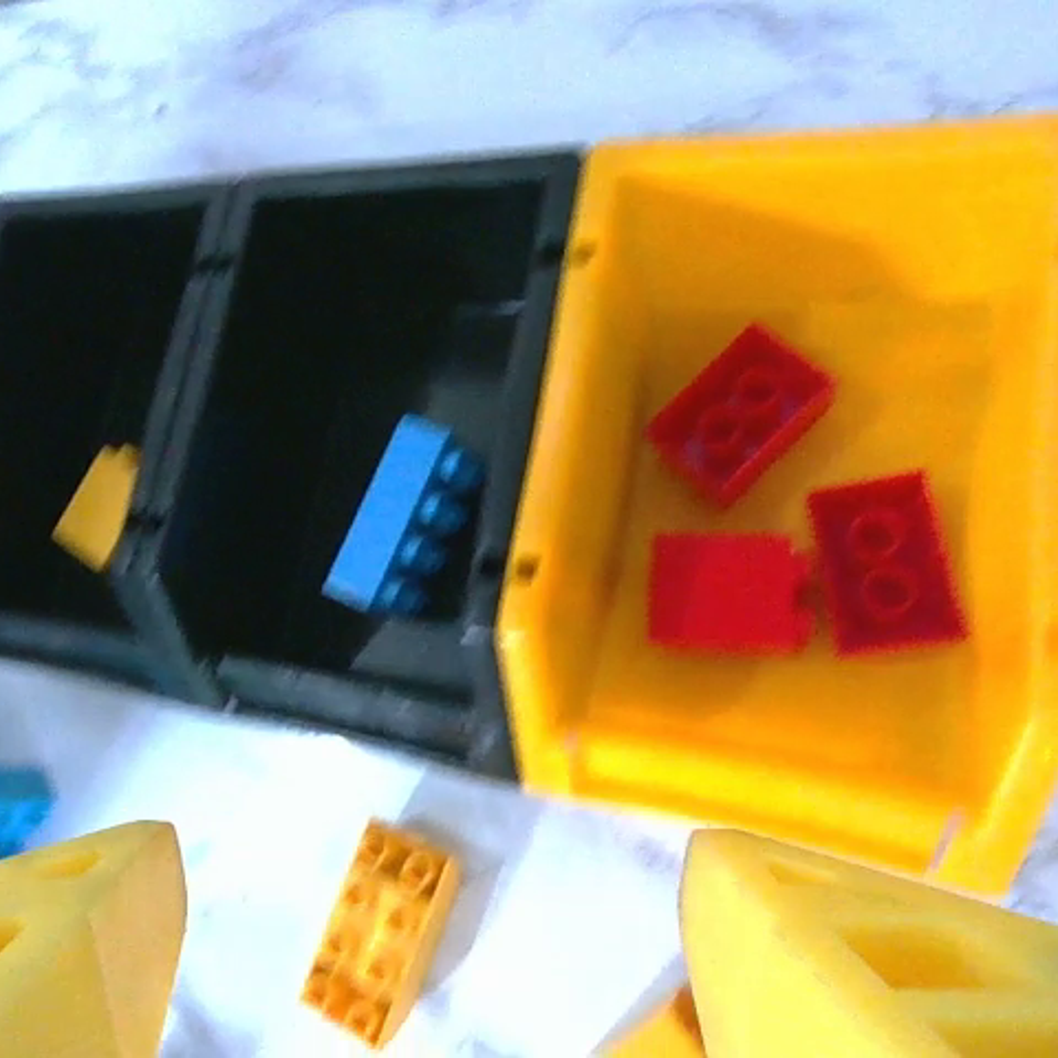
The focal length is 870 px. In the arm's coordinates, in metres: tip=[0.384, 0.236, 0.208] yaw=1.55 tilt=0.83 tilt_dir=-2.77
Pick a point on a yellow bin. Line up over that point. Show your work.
Yellow bin: at (781, 772)
Where the gripper would land: (677, 842)
Gap right in the image ≈ 0.033 m
Gap up in the image ≈ 0.018 m
Image right, in the arm's axes = (cos(yaw), sin(yaw)) = (cos(1.55), sin(1.55)) = (0.021, 1.000)
Image up, in the arm's axes = (-sin(yaw), cos(yaw)) = (-1.000, 0.021)
Move = gap right · image right + gap up · image up = 0.033 · (0.021, 1.000) + 0.018 · (-1.000, 0.021) = (-0.017, 0.033) m
Goal = tip + move = (0.384, 0.236) + (-0.017, 0.033) = (0.367, 0.269) m
Distance to move = √((-0.017)² + 0.033²) = 0.037 m
Lined up already (within 0.02 m)? 0.037 ≥ 0.02, so no
